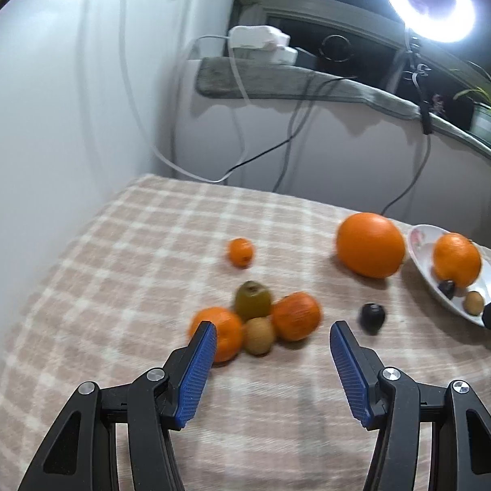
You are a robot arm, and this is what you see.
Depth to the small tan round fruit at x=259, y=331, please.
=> 16.5 centimeters
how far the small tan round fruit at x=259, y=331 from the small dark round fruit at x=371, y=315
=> 9.8 centimeters
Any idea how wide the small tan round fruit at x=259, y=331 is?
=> 2.1 centimeters
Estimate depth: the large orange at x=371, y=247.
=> 22.1 centimeters
